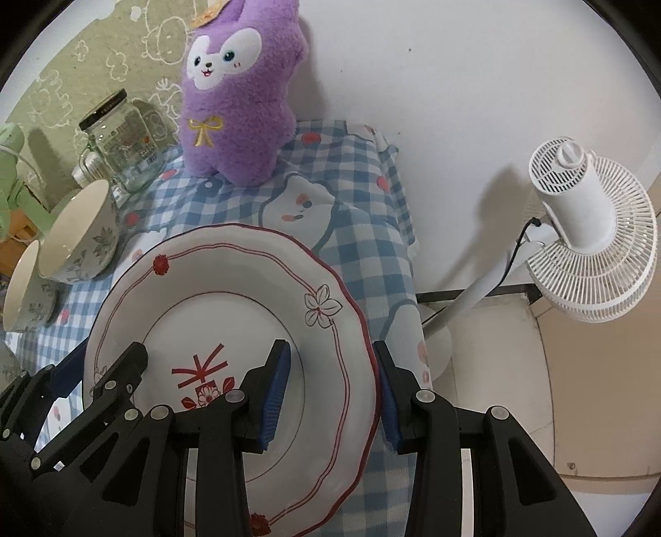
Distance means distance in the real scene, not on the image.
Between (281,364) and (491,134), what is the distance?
447 mm

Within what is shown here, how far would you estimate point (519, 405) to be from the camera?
73.5cm

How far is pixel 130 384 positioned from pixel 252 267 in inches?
3.84

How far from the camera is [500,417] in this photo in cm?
6.0

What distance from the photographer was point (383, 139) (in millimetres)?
321

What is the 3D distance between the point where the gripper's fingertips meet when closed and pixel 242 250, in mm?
74

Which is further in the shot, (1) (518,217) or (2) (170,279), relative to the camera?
(1) (518,217)

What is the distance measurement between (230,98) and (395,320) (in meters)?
0.226

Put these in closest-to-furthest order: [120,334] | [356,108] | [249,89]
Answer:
[120,334] < [249,89] < [356,108]

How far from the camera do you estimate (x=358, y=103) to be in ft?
0.912

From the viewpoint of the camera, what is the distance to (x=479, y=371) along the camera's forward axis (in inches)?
32.26

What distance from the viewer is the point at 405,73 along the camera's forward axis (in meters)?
0.232

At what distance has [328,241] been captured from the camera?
19.7 cm

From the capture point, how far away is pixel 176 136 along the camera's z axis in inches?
11.19

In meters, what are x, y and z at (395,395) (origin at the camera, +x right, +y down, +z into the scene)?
(0.023, 0.038, 0.079)

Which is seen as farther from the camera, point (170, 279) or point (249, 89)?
point (249, 89)

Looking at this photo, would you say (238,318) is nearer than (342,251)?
Yes

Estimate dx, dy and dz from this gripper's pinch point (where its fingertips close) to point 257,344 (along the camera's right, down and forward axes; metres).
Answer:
(-0.040, -0.003, 0.002)

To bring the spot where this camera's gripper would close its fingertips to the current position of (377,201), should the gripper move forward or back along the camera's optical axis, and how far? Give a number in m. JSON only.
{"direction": "forward", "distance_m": 0.093}

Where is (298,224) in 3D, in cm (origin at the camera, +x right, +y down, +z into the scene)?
(-2.6, -5.0, 20.9)

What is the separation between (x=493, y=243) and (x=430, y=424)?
694 millimetres

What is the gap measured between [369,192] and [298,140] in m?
0.124

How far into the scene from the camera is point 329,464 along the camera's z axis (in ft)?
0.271

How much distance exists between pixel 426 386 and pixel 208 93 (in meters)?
0.292

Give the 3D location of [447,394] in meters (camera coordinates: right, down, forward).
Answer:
(0.433, 0.406, 0.794)

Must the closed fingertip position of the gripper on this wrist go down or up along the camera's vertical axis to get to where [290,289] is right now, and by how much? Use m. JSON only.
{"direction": "up", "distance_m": 0.033}

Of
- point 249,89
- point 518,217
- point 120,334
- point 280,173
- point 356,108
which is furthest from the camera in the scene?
point 518,217
